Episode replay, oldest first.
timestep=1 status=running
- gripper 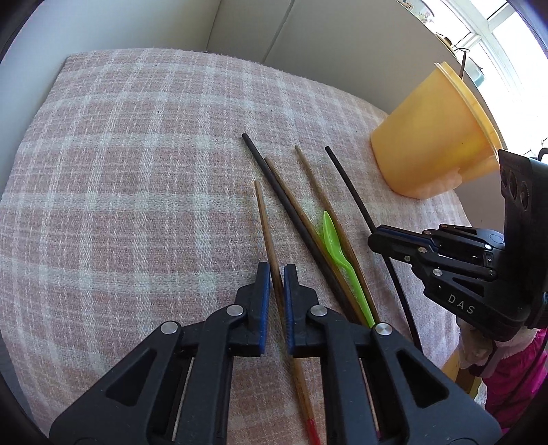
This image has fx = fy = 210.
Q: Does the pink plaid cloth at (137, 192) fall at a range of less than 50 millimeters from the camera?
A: No.
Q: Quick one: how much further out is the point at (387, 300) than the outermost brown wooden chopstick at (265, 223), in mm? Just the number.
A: 23
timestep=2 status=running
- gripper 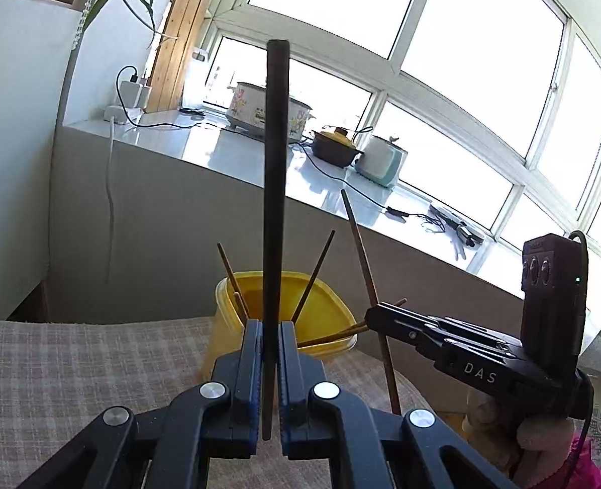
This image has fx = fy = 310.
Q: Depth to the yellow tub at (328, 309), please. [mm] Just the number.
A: 354
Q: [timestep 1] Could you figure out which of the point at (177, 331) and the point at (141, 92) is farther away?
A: point at (141, 92)
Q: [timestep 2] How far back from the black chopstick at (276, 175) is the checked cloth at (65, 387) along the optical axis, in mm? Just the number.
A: 145
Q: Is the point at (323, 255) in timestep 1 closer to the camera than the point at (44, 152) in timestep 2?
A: Yes.
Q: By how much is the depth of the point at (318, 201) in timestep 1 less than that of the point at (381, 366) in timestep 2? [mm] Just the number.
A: 341
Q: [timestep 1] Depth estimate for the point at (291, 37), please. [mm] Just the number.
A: 259
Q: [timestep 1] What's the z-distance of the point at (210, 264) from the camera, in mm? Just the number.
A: 93
